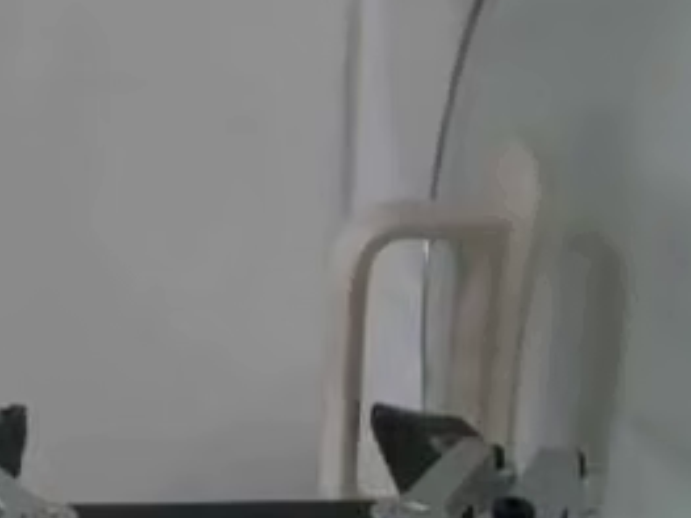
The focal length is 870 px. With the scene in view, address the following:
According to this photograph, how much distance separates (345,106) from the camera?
0.57 m

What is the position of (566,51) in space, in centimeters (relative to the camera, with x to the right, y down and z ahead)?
(6.2, -6.0, 26.5)

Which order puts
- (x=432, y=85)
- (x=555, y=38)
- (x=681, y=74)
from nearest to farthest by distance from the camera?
(x=681, y=74)
(x=555, y=38)
(x=432, y=85)

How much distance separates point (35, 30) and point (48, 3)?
19 millimetres

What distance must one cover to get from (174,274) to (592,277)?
365mm

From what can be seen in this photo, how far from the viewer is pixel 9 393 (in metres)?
0.57

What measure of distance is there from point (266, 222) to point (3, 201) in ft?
0.58

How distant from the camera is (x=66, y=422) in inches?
22.84

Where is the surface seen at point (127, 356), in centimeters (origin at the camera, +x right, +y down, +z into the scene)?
(-14.9, 6.7, 57.8)

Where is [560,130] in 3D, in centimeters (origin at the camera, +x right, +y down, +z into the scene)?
(6.1, -3.8, 27.0)

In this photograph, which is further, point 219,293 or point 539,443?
point 219,293

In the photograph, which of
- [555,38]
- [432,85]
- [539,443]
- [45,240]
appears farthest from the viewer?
[45,240]

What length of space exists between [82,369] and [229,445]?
116 millimetres

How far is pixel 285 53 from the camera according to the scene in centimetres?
55.6

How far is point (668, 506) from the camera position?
0.22 m

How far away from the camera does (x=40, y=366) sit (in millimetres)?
568

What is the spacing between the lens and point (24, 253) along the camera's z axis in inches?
21.64

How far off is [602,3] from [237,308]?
1.254 feet

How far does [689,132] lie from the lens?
0.690ft

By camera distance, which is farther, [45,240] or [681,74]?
[45,240]

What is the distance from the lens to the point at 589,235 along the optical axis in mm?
256

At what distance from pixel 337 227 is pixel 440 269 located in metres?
0.23

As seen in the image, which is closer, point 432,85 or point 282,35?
point 432,85
